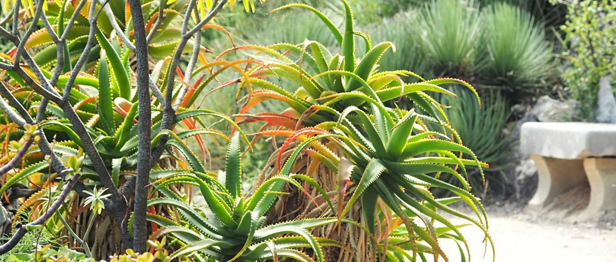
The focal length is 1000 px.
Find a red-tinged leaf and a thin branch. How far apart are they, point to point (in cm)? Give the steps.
Red-tinged leaf: at (268, 119), depth ≈ 307.3 cm
Thin branch: at (189, 67), depth ≈ 298.1 cm
Offset across the image ≈ 28.0 cm
Depth offset = 307.3 - 298.1 = 9.2 cm
Distance = √(offset across the image² + depth offset²) = √(28.0² + 9.2²) = 29.5 cm
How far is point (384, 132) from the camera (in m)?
2.92
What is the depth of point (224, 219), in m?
2.81
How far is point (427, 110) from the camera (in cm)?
307.7
